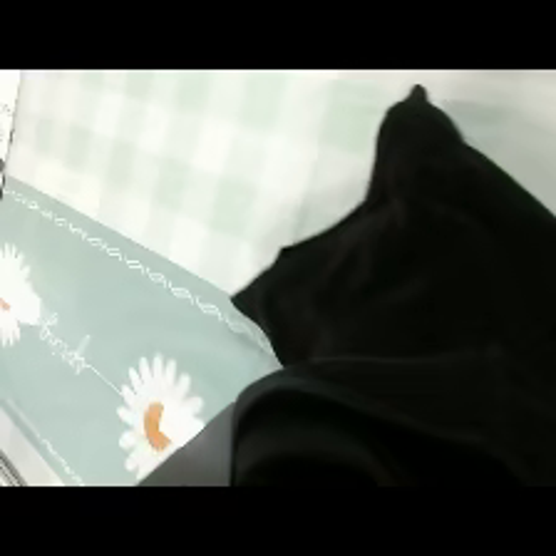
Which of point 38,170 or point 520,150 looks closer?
point 520,150

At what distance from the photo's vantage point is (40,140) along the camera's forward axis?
690 millimetres

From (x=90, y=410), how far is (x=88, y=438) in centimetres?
2.9

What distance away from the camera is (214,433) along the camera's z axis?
16.8 centimetres

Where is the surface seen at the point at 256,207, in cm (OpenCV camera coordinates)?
(1.2, -7.7, 43.0)

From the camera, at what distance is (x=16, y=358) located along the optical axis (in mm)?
727

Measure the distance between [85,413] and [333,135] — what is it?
39.0 centimetres

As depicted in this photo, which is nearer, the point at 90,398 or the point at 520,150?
the point at 520,150

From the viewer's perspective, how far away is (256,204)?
0.43 metres

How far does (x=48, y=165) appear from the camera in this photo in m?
0.68

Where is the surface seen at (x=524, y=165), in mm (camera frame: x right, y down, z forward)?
(145, -74, 293)

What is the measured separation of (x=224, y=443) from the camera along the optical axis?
0.16 m

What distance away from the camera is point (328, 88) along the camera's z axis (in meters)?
0.38

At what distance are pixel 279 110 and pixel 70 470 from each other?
1.436ft

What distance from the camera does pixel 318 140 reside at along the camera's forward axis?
38.9 centimetres

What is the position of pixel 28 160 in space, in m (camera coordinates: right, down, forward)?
(-0.266, -0.186, 0.713)

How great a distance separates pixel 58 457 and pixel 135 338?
20.4 cm

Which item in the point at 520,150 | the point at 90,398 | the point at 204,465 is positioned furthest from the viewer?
the point at 90,398

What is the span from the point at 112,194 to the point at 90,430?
0.805 feet

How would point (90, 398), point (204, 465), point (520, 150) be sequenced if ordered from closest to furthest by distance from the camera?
point (204, 465) < point (520, 150) < point (90, 398)

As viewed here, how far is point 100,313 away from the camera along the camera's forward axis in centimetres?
58.6

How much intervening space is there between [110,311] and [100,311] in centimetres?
1.9
